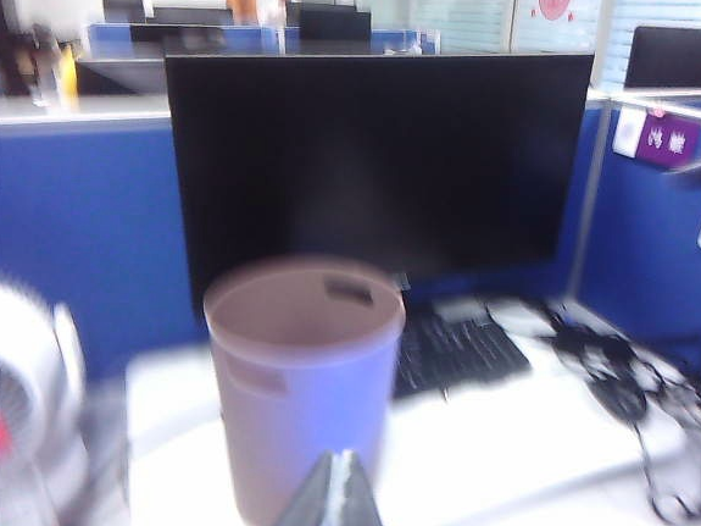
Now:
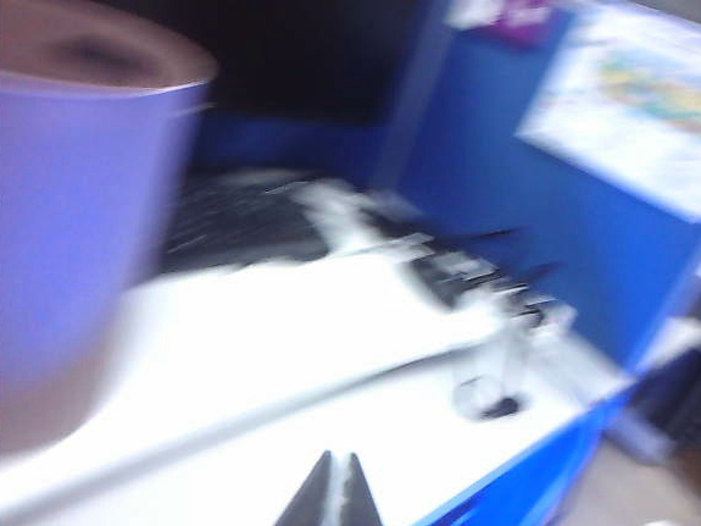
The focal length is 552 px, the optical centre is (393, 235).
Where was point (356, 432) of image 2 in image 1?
out of view
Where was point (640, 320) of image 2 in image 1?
out of view
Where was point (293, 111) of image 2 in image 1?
[482, 264]
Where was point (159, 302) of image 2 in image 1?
[399, 428]
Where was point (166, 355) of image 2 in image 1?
[408, 474]
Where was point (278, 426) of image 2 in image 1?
out of view
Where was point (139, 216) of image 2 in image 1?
[383, 400]
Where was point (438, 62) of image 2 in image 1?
[611, 182]
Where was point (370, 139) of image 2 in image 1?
[558, 255]
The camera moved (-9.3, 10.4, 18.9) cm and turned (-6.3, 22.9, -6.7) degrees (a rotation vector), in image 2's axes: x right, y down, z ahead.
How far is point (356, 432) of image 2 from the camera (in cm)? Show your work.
Match in image 1: out of view, so can't triangulate
Depth by eye ≈ 54.9 cm
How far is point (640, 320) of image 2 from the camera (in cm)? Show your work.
Match in image 1: out of view, so can't triangulate
Depth by eye ≈ 79.1 cm
